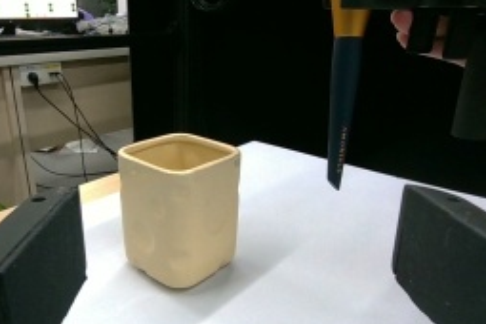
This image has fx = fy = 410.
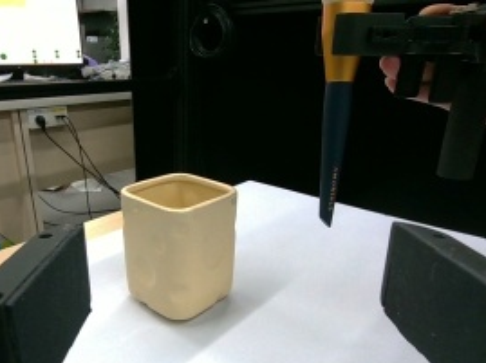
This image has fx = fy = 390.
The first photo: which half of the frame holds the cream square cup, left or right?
left
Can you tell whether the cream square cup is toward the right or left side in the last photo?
left
